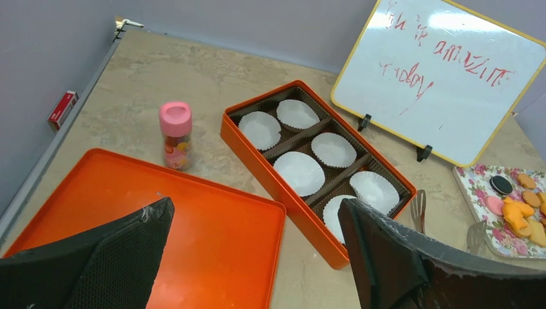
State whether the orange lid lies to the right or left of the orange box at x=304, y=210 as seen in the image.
left
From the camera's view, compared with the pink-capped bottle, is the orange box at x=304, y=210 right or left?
right
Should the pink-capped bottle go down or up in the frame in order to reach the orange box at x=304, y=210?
down
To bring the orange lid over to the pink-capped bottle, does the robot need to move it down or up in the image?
up
